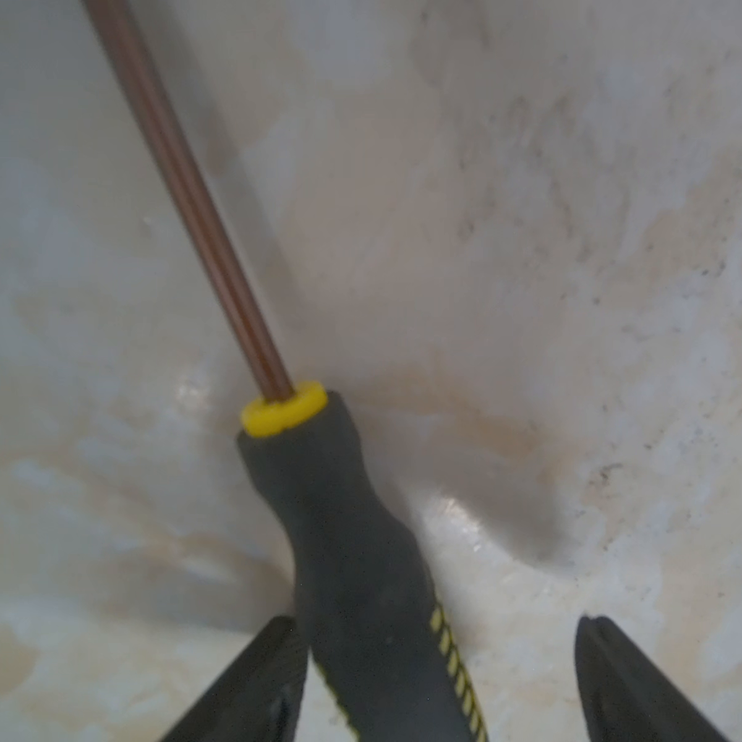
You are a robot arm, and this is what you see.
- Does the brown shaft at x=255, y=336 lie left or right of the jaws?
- Left.
